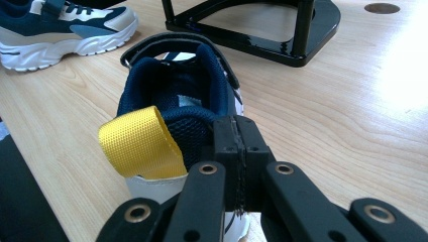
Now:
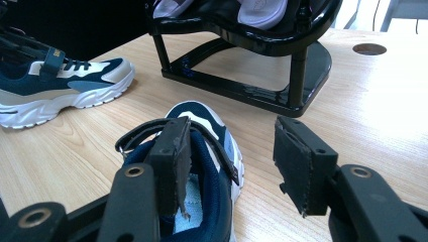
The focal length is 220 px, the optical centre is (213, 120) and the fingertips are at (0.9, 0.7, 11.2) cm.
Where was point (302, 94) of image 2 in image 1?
[307, 44]
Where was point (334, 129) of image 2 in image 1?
[336, 78]
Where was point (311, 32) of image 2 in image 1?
out of view
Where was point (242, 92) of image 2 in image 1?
[246, 42]
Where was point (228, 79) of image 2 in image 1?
[233, 30]
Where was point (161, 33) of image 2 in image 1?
out of view
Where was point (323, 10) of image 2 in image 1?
out of view
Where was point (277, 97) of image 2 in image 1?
[281, 47]
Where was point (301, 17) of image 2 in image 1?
out of view
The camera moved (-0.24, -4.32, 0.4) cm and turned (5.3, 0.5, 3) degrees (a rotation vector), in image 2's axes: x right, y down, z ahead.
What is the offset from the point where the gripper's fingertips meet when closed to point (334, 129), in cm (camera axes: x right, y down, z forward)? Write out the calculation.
Same point in image 1: (336, 78)
Lens distortion: small
Without the rotation = (336, 78) rotated by (-5.3, -0.5, -3) degrees = (330, 93)
Disparity in y = 93 - 129 = -36 px
Pixels from centre = 93 - 120 = -27 px
Depth = (focal length × move down - pixels from centre × move ahead) / disparity = (220 × (-4.32) - (-27) × 0.4) / (-36) = (-950.4 - (-10.8)) / (-36) = -939.6 / (-36) = 26.1 cm
Right of the camera = (x - centre x) × depth / focal length = (334 - 213) × 26.1 / 220 = 14.4 cm
Down from the camera = (y - centre y) × depth / focal length = (129 - 120) × 26.1 / 220 = 1.1 cm
Offset = (right, down, depth) - fingertips = (14.4, 1.1, 26.1) - (0.9, 0.7, 11.2) = (13.5, 0.4, 14.9) cm
Would the fingertips close on that exact spot? no
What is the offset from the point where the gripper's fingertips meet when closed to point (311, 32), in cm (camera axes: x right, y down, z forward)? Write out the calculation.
Same point in image 1: out of view, so can't triangulate
Depth ≈ 21.4 cm
Right of the camera = (x - centre x) × depth / focal length = (311 - 213) × 21.4 / 220 = 9.5 cm
Down from the camera = (y - centre y) × depth / focal length = (32 - 120) × 21.4 / 220 = -8.6 cm
Offset = (right, down, depth) - fingertips = (9.5, -8.6, 21.4) - (0.9, 0.7, 11.2) = (8.6, -9.3, 10.2) cm
Would the fingertips close on that exact spot? no
